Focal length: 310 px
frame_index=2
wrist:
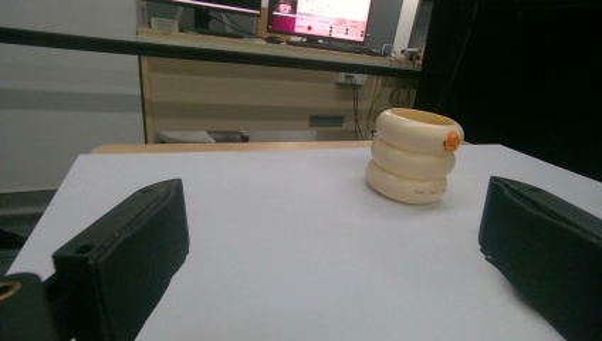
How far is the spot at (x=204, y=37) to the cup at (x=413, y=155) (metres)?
1.216 m
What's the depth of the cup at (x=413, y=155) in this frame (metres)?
0.352 m
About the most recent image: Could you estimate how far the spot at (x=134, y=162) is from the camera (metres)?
0.389 m
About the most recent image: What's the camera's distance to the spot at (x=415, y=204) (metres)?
0.372 m
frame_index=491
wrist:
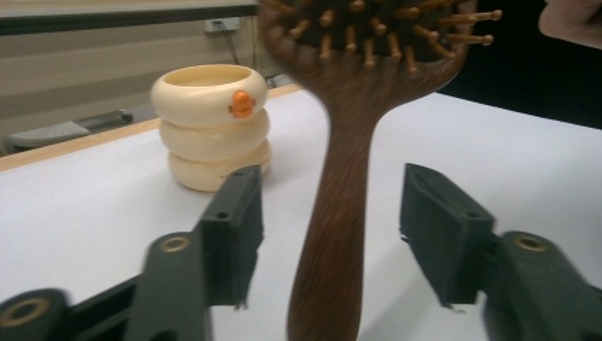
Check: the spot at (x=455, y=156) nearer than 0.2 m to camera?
No
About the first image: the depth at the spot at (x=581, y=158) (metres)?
0.883 m
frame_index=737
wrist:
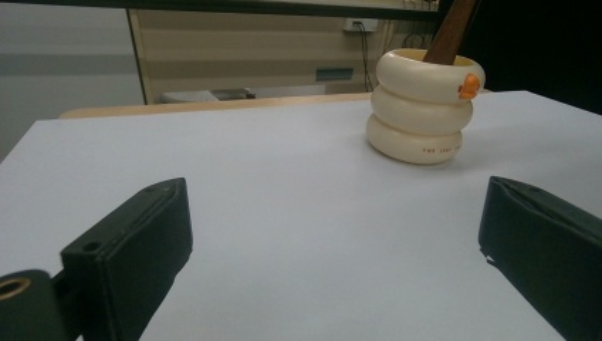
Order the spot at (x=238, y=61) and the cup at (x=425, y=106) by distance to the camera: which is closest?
The cup at (x=425, y=106)
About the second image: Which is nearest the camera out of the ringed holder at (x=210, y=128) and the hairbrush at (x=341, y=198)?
The hairbrush
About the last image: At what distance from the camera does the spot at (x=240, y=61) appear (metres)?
1.399 m
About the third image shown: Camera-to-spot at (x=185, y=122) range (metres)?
0.370 m
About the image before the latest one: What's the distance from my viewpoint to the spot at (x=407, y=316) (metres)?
0.184 m
